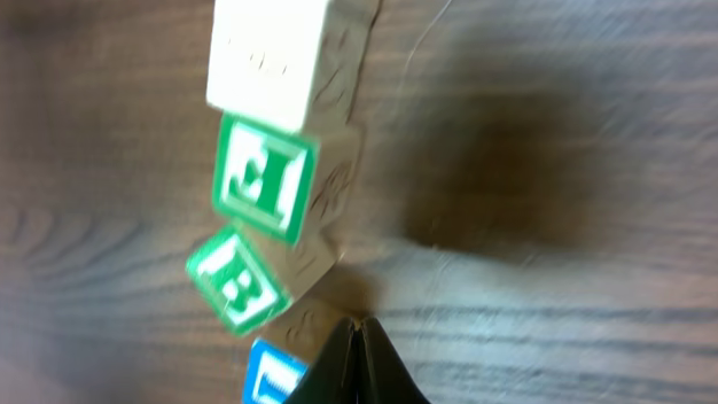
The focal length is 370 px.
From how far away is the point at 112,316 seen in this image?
0.195 meters

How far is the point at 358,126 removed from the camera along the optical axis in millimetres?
116

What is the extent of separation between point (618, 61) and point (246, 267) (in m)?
0.110

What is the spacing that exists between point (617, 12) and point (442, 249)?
7.4cm

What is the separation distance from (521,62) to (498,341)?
8.3 cm

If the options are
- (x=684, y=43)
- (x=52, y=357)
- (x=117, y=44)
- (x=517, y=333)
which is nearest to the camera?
(x=684, y=43)

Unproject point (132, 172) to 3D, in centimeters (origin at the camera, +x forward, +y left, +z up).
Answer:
(16.0, 9.9, 1.3)

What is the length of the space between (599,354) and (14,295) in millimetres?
313

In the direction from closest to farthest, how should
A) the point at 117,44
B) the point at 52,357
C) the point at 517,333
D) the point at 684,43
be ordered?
1. the point at 684,43
2. the point at 517,333
3. the point at 117,44
4. the point at 52,357

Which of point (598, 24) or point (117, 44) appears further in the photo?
point (117, 44)

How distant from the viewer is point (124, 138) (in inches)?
6.18

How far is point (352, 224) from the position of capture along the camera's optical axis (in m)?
0.126

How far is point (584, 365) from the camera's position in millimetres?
109

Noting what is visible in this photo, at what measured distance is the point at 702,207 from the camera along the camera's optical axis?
89 mm

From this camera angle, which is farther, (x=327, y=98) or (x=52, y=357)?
(x=52, y=357)

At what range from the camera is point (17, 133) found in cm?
18.5

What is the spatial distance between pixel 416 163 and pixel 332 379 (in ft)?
0.223

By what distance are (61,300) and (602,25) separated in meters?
0.278

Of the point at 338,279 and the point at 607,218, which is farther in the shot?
the point at 338,279

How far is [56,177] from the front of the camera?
18.2cm

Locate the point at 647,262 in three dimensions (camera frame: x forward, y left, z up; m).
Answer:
(0.096, -0.075, -0.016)

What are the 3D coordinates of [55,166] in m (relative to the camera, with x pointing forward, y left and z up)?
(0.180, 0.150, 0.017)

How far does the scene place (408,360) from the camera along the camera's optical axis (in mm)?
132
